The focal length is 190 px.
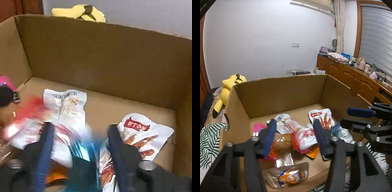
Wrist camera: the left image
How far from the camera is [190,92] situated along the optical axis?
242mm

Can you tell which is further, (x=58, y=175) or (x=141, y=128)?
(x=141, y=128)

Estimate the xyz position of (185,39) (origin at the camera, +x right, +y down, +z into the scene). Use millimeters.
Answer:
(117, -71, 220)

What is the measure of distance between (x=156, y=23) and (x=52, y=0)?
119.7 centimetres

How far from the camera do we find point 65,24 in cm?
26.7

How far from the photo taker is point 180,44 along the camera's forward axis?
0.748ft

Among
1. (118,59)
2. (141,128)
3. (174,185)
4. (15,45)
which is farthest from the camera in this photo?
(15,45)

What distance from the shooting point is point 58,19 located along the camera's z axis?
0.266 meters

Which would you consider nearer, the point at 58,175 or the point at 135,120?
the point at 58,175

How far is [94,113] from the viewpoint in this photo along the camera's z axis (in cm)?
29.5

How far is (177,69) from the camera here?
25.1 centimetres

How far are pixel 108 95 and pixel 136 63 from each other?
8.0cm

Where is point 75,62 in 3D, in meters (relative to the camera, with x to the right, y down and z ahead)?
(-0.034, -0.054, 0.305)

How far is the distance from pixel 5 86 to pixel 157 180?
13.6 centimetres

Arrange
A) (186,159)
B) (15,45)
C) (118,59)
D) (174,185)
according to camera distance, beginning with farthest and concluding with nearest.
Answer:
(15,45) → (118,59) → (186,159) → (174,185)

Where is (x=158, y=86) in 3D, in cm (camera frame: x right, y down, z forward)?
(9.5, -1.3, 28.0)

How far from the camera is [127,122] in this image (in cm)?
26.4

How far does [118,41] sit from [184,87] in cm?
11.9

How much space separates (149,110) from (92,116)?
92mm

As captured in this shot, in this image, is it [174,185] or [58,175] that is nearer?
[174,185]

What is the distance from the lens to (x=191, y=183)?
7.0 centimetres

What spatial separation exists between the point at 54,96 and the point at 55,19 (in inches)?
4.79

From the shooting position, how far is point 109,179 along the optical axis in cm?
20.2
